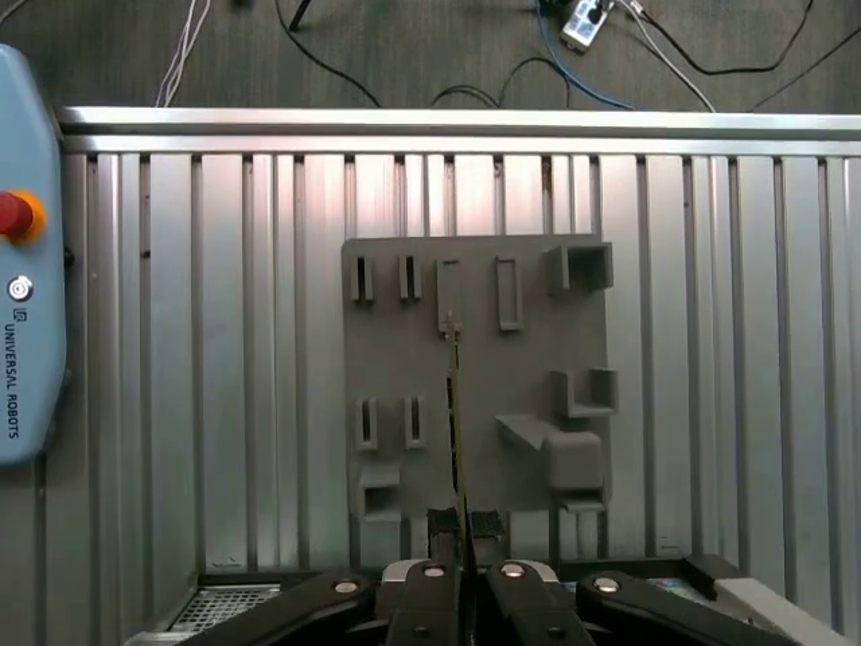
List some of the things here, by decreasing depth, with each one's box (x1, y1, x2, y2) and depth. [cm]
- gray plastic block: [342, 234, 612, 521], 42.1 cm
- gray plastic block: [550, 369, 617, 420], 40.6 cm
- gray plastic block: [358, 463, 401, 522], 39.7 cm

